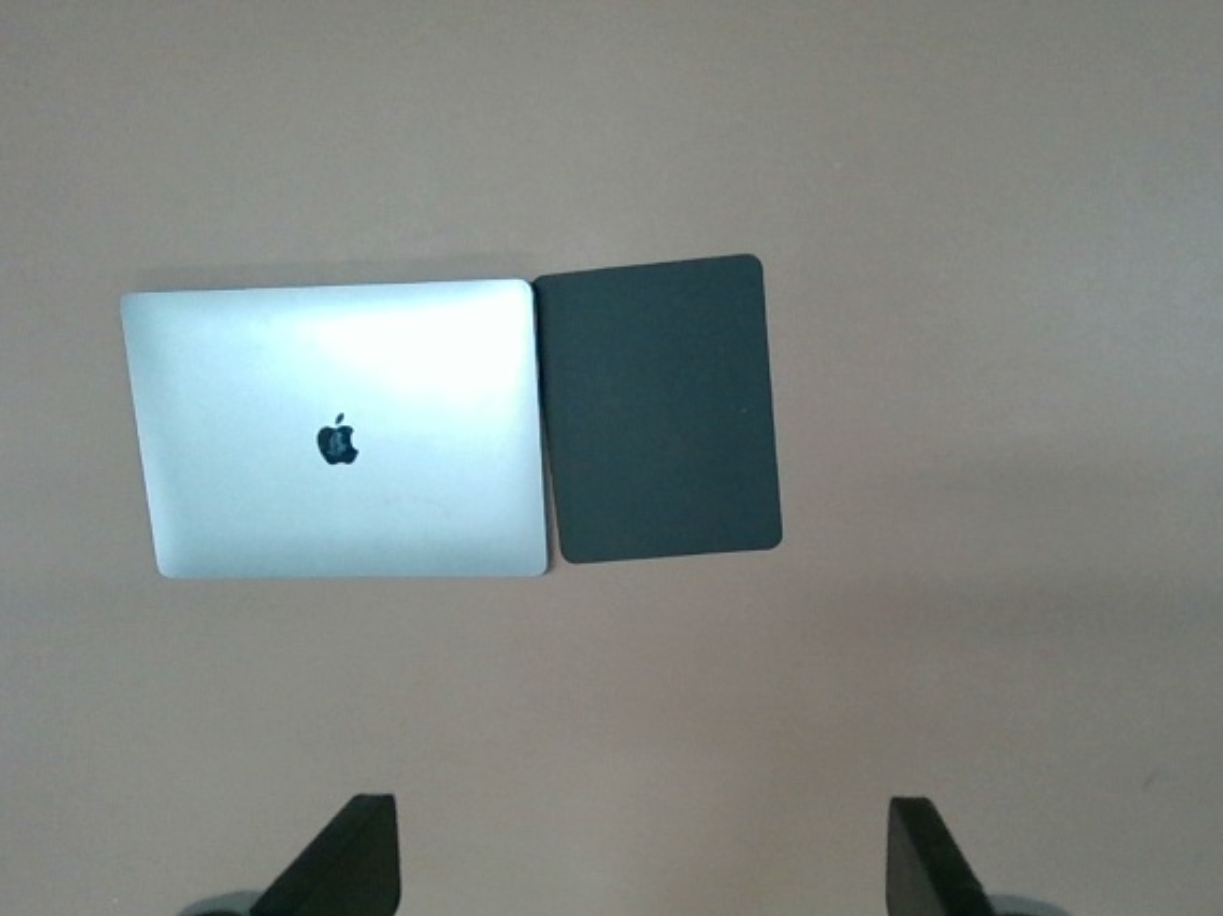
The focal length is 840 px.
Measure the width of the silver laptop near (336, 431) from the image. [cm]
20.9 cm
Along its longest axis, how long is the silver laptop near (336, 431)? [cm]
30.3 cm
